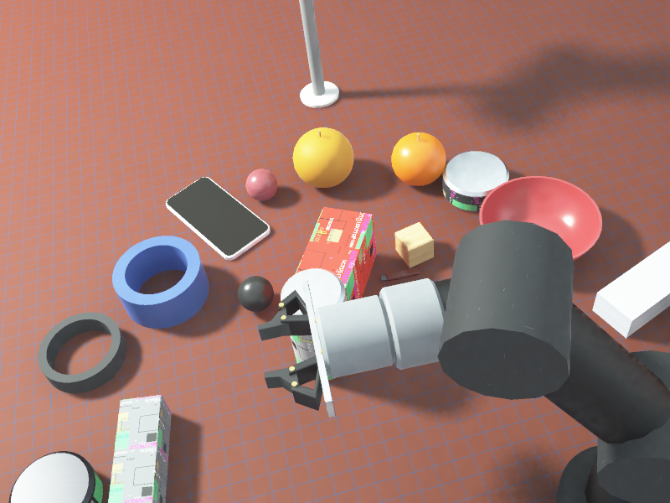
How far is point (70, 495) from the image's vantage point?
0.727 m

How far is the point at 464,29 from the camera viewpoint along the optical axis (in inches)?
48.36

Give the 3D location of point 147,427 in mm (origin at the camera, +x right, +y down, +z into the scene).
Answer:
(-192, 180, 760)

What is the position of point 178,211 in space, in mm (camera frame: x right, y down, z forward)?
(-212, -54, 1007)

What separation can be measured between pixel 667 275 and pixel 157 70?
854 millimetres

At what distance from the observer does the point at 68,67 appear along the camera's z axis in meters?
1.275

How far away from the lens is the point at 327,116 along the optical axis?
1.119m

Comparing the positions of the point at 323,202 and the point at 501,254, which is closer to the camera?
the point at 501,254

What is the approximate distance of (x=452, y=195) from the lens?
37.64 inches

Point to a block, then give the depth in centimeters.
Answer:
(414, 245), 89.1 centimeters

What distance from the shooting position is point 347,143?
0.983 m

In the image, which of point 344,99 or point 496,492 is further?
point 344,99

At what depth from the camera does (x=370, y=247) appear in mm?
893

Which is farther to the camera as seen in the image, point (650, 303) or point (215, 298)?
point (215, 298)

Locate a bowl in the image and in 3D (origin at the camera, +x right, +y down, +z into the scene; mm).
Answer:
(547, 210), at (268, -52, 937)

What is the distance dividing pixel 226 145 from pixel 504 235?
0.683m

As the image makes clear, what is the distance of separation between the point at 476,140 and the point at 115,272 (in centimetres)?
52.4

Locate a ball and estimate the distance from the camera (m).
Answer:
(255, 293), 0.863 m

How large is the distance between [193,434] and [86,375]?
142 millimetres

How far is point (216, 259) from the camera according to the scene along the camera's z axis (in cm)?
95.5
